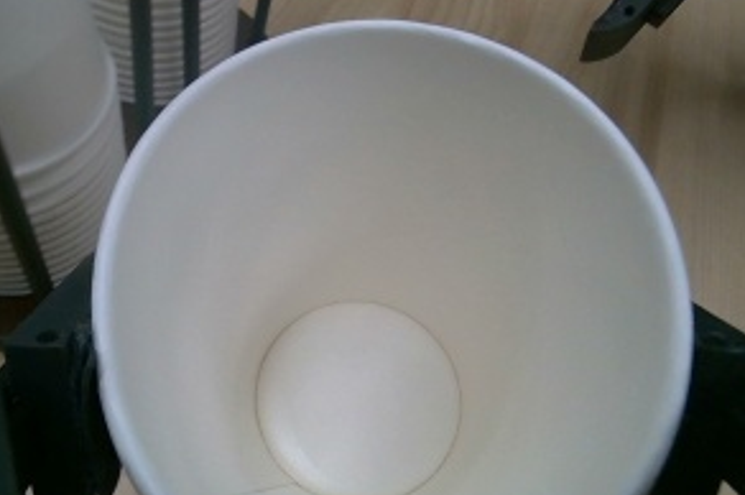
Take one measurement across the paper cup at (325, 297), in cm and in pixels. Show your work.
Actual size ≈ 7.3 cm
Opposite edges: (93, 297), (687, 297)
Apparent size = 687 - 93 = 594 px
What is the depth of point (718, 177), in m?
0.304
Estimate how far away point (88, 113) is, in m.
0.152
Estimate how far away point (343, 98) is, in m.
0.087
